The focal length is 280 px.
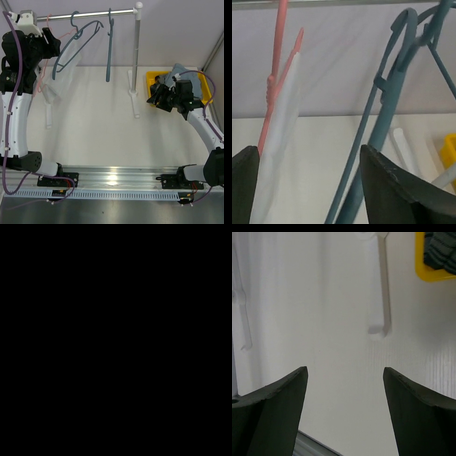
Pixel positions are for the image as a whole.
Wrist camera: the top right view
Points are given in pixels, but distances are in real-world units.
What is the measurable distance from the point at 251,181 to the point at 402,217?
72 millimetres

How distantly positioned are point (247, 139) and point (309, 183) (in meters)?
0.185

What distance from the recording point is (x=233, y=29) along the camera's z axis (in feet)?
1.653

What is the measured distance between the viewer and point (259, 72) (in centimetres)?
60.3

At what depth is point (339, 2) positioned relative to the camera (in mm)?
148

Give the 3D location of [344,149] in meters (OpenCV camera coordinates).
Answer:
(0.000, 0.095, 0.718)

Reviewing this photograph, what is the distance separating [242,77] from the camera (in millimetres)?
604

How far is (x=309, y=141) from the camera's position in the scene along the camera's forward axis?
0.708 metres

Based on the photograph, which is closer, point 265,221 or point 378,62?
point 265,221

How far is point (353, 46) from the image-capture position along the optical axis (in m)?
0.599

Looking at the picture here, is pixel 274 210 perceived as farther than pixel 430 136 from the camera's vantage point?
No

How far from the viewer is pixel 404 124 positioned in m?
0.816

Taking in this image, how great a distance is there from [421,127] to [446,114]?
0.107 metres

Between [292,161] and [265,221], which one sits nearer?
[265,221]

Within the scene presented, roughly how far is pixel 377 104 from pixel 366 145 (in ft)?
2.115

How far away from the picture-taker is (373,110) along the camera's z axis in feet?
2.612

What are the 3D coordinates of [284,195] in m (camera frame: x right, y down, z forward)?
(-0.132, 0.184, 0.610)
